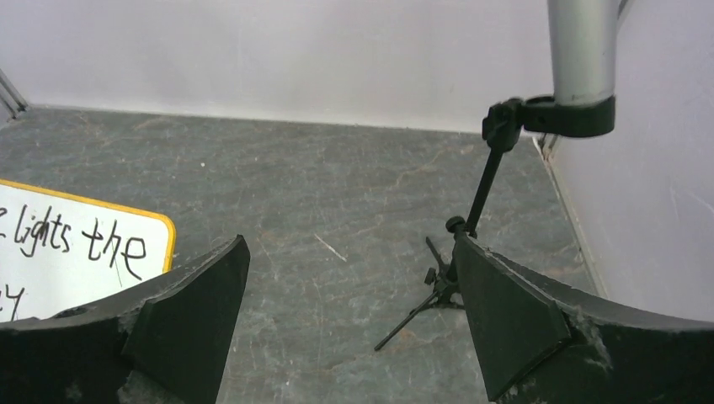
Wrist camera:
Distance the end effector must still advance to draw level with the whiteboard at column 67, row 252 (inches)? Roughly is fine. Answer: about 5 inches
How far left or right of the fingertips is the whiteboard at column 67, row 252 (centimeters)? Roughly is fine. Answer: left 31 centimeters
